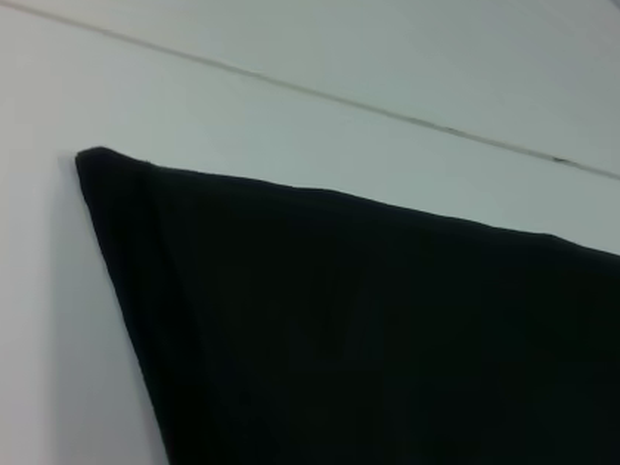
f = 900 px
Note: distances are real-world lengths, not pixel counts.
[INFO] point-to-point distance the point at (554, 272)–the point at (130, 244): 25.5 cm
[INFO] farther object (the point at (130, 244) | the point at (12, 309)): The point at (130, 244)
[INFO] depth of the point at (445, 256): 42.4 cm
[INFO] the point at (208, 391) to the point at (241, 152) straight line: 14.7 cm
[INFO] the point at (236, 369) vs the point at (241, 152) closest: The point at (236, 369)
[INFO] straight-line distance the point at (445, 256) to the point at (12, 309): 22.2 cm
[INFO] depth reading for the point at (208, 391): 27.6 cm
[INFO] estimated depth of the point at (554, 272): 47.3 cm
